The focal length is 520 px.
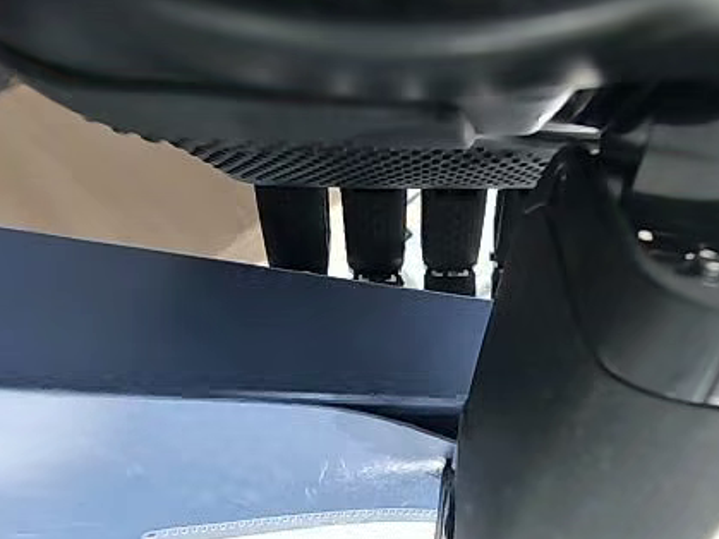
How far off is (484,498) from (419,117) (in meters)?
0.07

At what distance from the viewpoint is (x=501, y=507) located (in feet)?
0.28

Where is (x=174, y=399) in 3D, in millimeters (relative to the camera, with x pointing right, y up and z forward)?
(-33, -24, 99)

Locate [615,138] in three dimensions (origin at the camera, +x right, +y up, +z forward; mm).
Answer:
(31, 16, 60)

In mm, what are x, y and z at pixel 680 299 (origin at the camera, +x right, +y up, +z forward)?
(35, -3, 53)

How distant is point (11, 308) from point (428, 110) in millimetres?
88

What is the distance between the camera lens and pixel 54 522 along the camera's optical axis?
120 mm

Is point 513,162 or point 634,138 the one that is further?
point 513,162

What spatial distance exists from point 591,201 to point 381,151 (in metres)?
0.04

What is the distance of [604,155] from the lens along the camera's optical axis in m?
0.06

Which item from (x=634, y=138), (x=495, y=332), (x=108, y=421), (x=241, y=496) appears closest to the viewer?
(x=634, y=138)

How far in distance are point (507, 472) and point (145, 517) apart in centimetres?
8.6

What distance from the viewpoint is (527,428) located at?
0.08m

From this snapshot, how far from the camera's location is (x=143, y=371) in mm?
101

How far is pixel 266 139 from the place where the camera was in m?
0.07

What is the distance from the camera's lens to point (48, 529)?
122mm

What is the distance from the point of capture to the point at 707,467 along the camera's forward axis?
0.06 meters

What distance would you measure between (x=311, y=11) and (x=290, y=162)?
1.86 inches

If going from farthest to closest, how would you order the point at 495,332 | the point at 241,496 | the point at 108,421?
the point at 241,496
the point at 108,421
the point at 495,332

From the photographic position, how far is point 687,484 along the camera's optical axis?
6.5 cm

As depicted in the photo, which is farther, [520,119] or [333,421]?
[333,421]

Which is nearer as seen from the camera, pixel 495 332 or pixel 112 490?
pixel 495 332

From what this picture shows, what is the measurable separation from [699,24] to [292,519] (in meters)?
0.13
